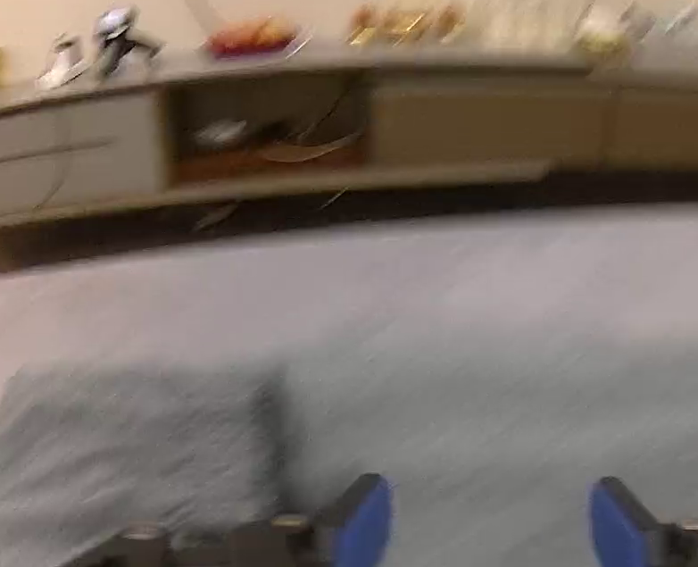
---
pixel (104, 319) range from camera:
49 centimeters
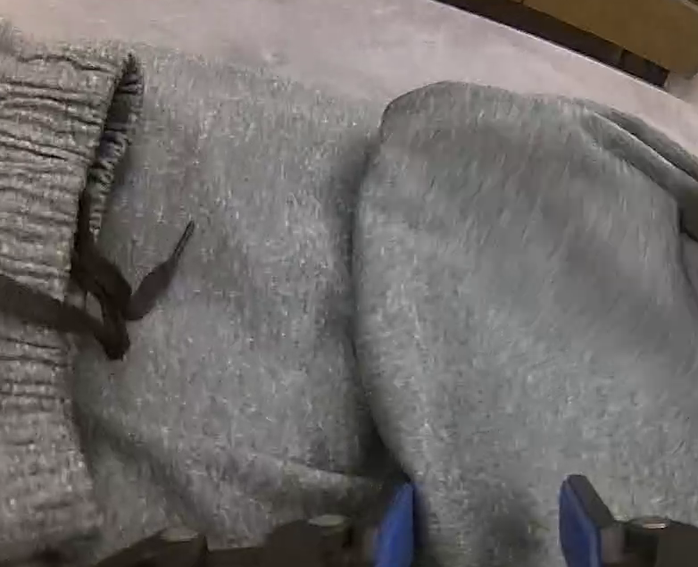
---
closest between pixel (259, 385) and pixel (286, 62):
Pixel (259, 385)
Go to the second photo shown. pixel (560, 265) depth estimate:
19 centimeters
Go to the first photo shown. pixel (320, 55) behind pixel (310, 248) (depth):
99 centimeters
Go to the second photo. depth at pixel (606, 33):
151 centimeters
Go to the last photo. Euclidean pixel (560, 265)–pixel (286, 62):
22 centimeters
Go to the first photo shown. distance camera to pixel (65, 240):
169 centimeters
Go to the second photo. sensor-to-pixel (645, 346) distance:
18 centimeters
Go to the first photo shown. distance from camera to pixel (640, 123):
150 centimeters
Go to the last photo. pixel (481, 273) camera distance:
18 centimeters
